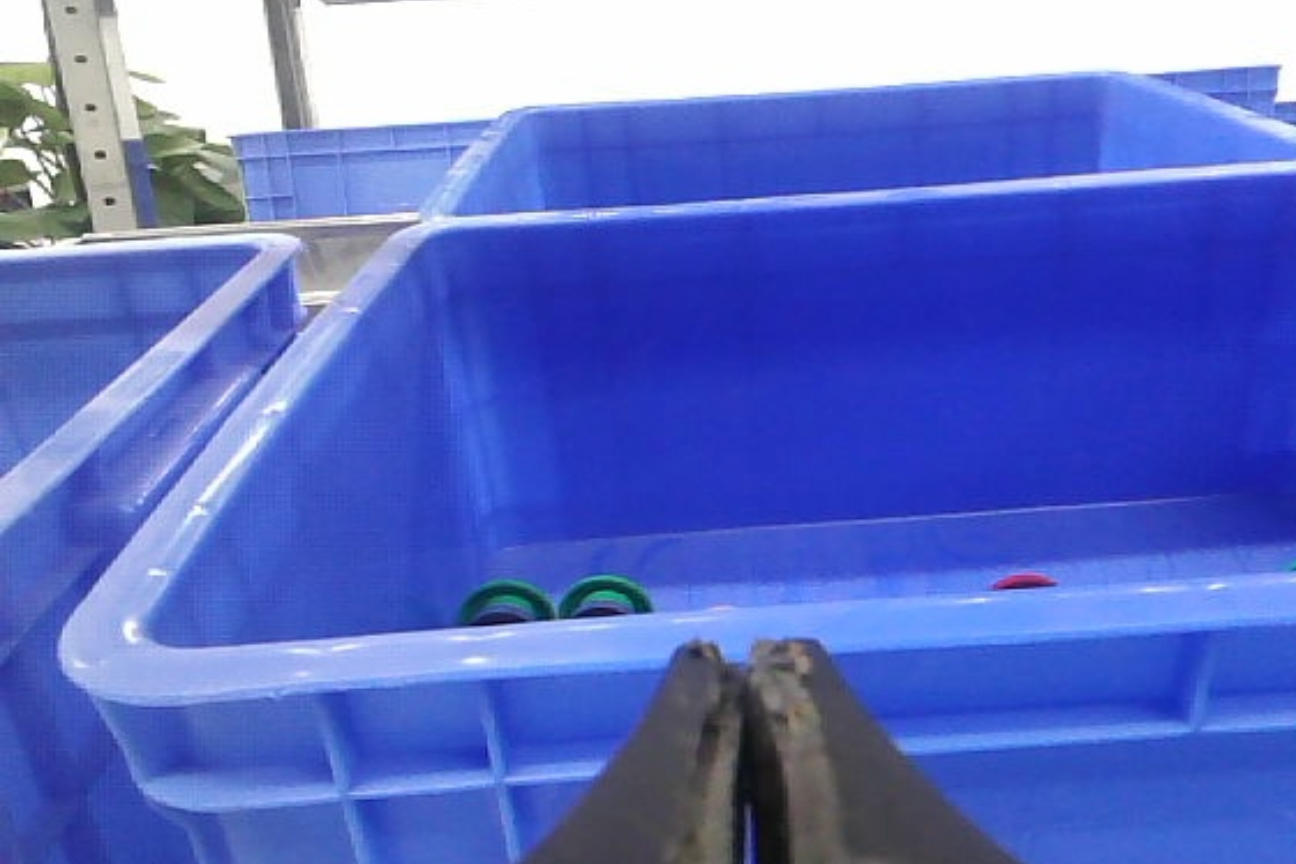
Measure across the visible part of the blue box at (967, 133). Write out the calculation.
Actual size ≈ 42.6 cm
Edges: (455, 165), (1258, 115)
Size in pixels = √((1258 − 455)² + (165 − 115)²) = 805 px
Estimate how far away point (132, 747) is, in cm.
21.0
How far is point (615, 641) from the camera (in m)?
0.207
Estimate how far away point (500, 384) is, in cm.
50.9
